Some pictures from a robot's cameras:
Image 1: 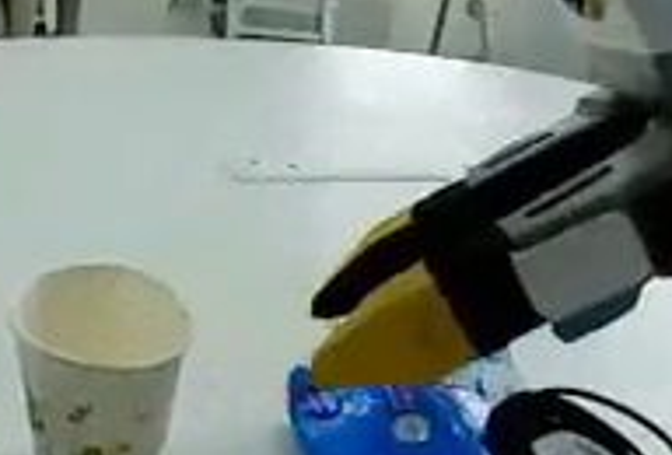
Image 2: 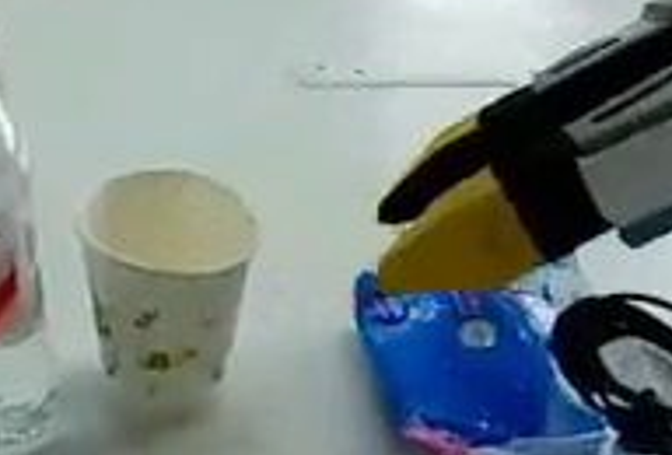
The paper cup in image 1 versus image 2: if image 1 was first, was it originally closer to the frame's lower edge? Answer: Yes.
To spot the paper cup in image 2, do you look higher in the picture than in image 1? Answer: Yes.
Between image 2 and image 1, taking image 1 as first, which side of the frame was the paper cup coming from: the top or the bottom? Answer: The bottom.
